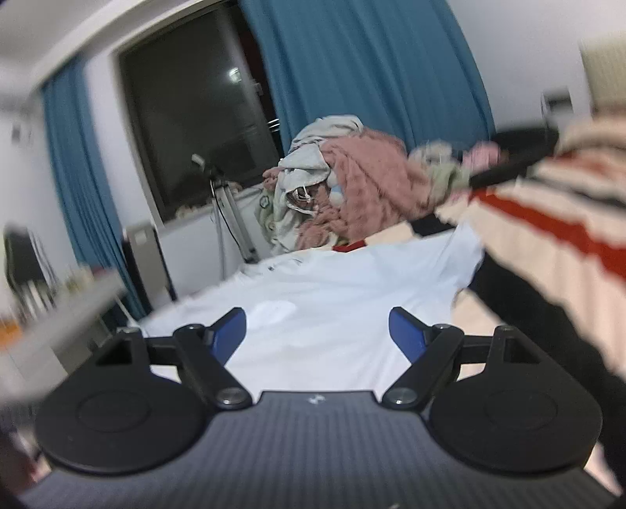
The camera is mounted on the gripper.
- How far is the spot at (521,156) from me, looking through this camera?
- Approximately 3 feet.
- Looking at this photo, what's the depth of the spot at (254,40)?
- Approximately 5 feet.
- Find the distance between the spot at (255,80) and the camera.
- Approximately 6 feet.
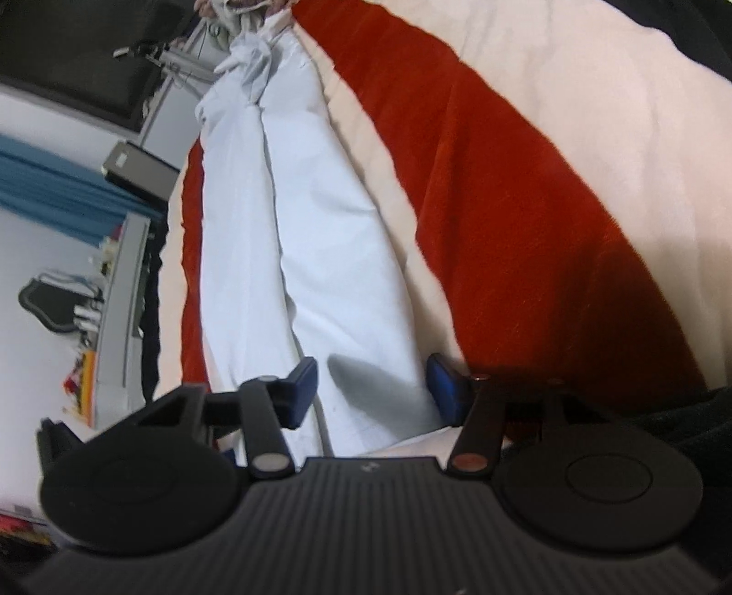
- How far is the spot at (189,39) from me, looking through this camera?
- Approximately 4 feet.
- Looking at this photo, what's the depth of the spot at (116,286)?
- Approximately 4 feet.
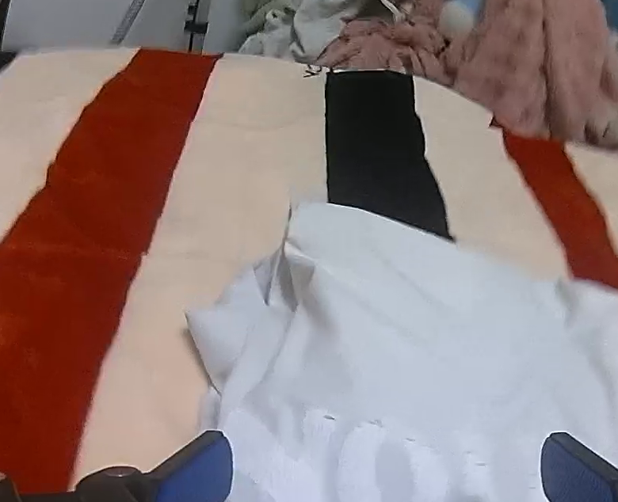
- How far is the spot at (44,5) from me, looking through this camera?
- Approximately 5 feet.
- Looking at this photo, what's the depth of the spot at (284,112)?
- Approximately 2 feet.
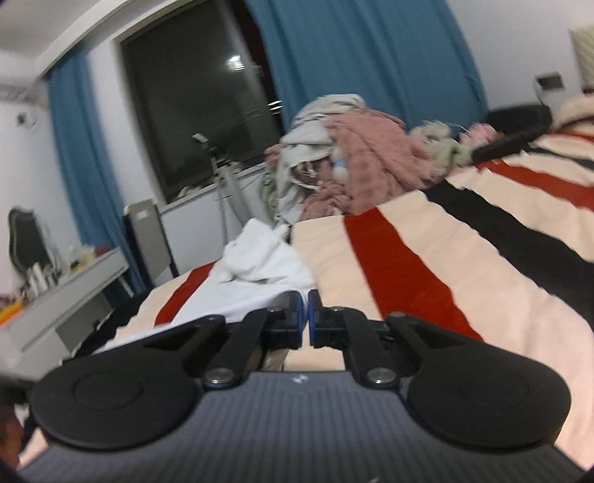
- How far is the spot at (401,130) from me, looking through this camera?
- Approximately 4 feet.
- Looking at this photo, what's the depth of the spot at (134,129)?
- Approximately 5 feet.
